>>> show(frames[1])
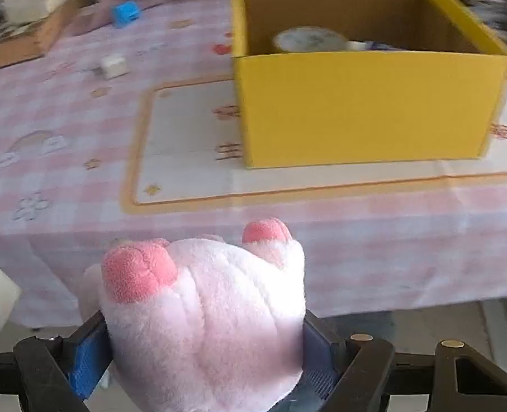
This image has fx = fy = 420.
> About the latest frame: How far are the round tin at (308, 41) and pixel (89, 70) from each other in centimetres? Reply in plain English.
Approximately 30.8 centimetres.
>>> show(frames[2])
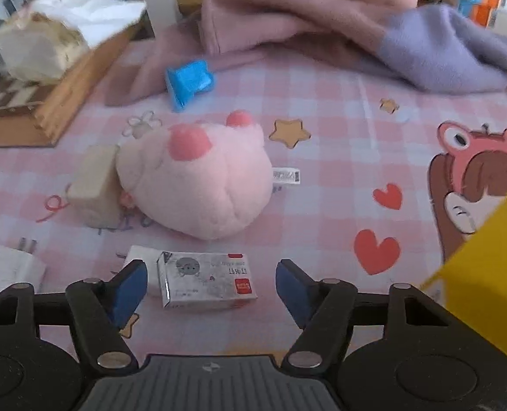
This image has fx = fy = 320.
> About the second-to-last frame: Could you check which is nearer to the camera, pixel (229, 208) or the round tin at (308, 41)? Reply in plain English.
Pixel (229, 208) is closer.
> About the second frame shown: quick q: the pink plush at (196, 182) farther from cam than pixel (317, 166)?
No
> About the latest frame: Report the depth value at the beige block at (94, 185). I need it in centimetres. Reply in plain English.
The depth is 20.7 centimetres.
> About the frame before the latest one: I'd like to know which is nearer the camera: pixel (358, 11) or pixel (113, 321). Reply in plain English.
pixel (113, 321)
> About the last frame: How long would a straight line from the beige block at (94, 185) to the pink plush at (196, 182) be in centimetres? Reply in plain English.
They're about 9.1 centimetres apart.
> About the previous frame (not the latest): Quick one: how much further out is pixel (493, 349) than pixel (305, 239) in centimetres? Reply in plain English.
59.9 centimetres.
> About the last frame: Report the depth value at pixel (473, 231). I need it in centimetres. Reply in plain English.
It's about 21.2 centimetres away.
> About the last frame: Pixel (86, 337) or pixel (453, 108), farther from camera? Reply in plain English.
pixel (453, 108)
